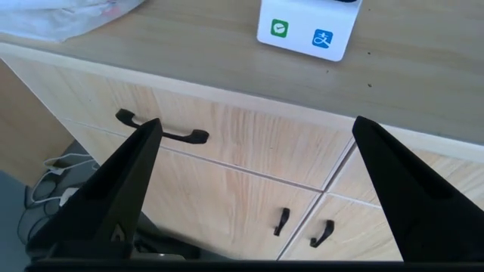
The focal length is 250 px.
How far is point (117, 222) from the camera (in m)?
0.075
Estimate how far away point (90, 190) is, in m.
0.076
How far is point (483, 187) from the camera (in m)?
0.249
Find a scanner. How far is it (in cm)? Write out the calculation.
Location: (308, 27)
Opposite edges: (257, 30), (352, 30)
Span in the image = 352 - 257 = 95 px
Physical span ≈ 9.3 cm
Depth = focal length · physical span / span in the image = 250 · 9.3 / 95 = 24.5 cm
